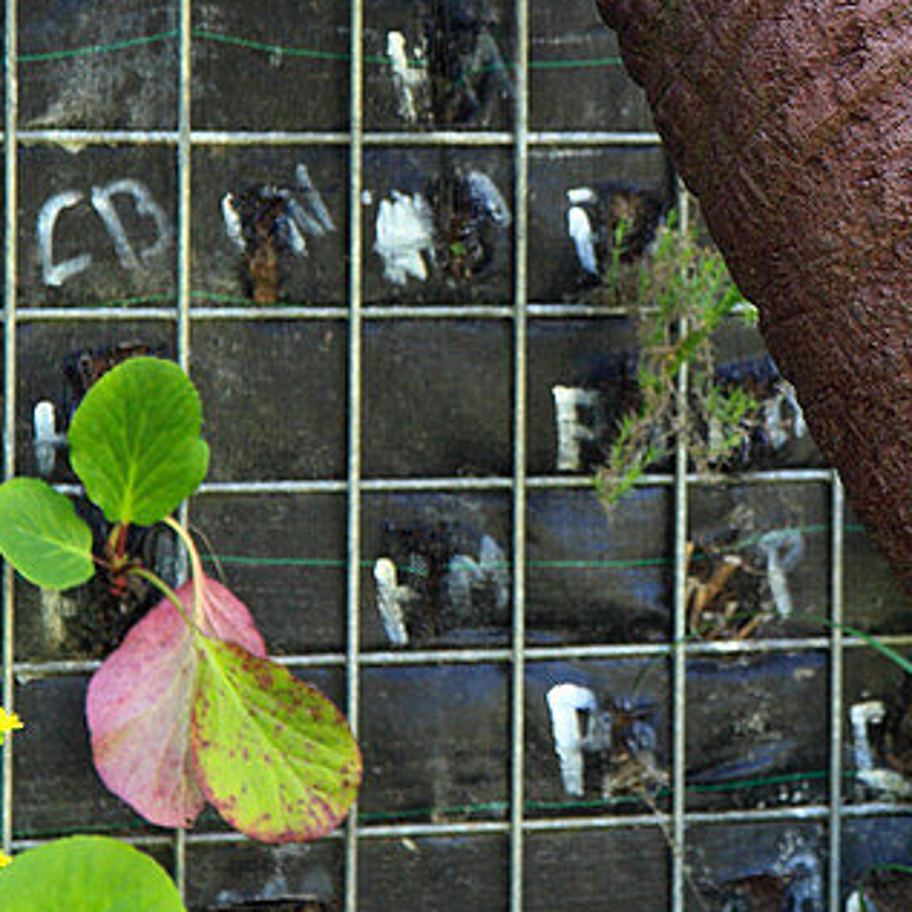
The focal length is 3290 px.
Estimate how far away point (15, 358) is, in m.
1.965
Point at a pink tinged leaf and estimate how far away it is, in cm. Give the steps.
Location: (162, 703)
Endpoints: (130, 809), (199, 582)
Size in the image = √((199 - 130)² + (809 - 582)²) = 237 px
Actual size ≈ 13.8 cm
Depth = focal length × actual size / size in the image = 3290 × 13.8 / 237 = 191.6 cm
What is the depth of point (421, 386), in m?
2.019
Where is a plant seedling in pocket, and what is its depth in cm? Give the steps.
Location: (188, 643)
Endpoints: (79, 409), (268, 838)
Size in the image = √((268 - 79)² + (838 - 409)²) = 469 px
Actual size ≈ 27.3 cm
Depth = focal length × actual size / size in the image = 3290 × 27.3 / 469 = 191.5 cm
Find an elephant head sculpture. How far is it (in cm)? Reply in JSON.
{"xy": [853, 176], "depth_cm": 143.3}
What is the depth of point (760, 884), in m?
2.071
